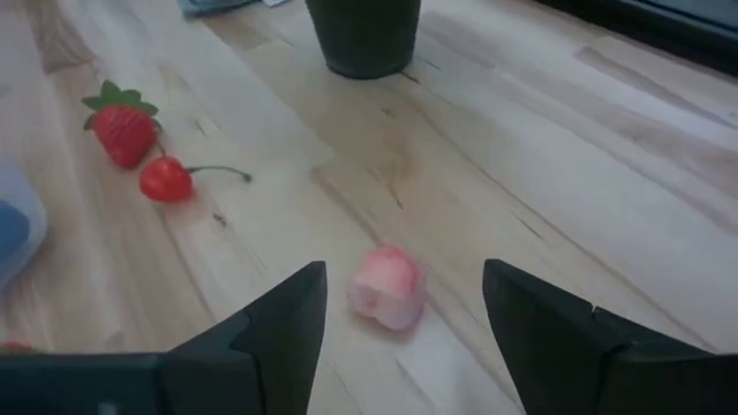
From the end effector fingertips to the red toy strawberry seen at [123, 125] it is 7.7 in.
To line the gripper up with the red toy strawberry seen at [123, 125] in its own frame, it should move 6.0 in to the left and 1.1 in up.
